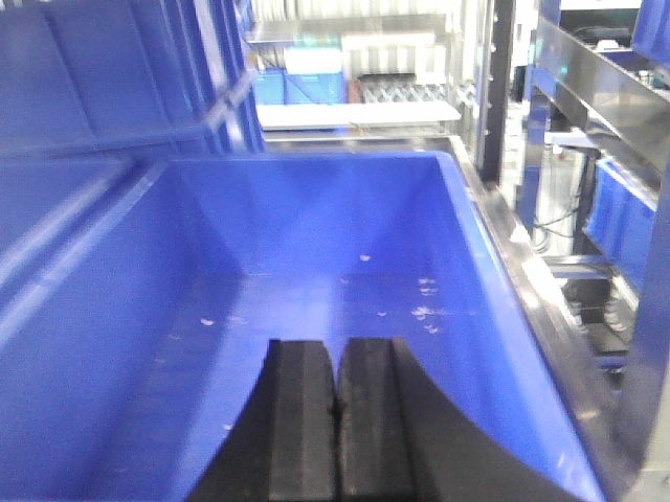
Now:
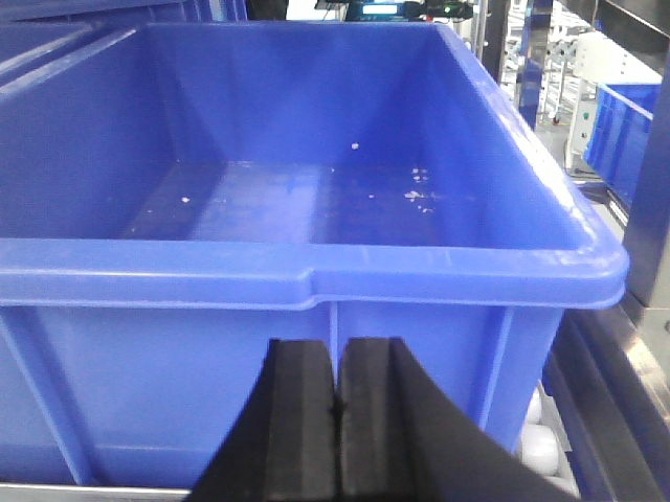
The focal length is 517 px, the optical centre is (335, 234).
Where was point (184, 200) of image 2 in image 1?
[207, 323]
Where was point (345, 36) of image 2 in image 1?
[354, 165]
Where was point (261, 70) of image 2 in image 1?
[276, 196]
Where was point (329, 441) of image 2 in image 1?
on the gripper
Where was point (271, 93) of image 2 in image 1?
[286, 215]
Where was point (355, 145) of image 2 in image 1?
[366, 258]
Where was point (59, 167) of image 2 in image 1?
[97, 328]
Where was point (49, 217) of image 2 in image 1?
[89, 377]
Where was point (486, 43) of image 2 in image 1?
[487, 133]
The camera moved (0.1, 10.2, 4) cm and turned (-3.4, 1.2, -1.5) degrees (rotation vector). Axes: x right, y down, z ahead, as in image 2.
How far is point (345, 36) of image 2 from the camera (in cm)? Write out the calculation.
Match in image 1: (354, 165)
Lens distortion: small
Corrected for the turn = (354, 165) rotated by (3.4, -1.2, 1.5) degrees = (346, 134)
Parallax in y = 134 - 36 = 98 px
Pixels from centre = 134 - 234 = -100 px
Depth = (focal length * move down - pixels from centre * move ahead) / parallax = (517 * 10.2 - (-100) * 4) / 98 = (5273.4 - (-400)) / 98 = 5673.4 / 98 = 57.9 cm
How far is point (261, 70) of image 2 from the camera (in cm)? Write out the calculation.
Match in image 1: (276, 196)
Lens distortion: small
Corrected for the turn = (276, 196) rotated by (3.4, -1.2, 1.5) degrees = (266, 163)
Parallax in y = 163 - 70 = 93 px
Pixels from centre = 163 - 234 = -71 px
Depth = (focal length * move down - pixels from centre * move ahead) / parallax = (517 * 10.2 - (-71) * 4) / 93 = (5273.4 - (-284)) / 93 = 5557.4 / 93 = 59.8 cm
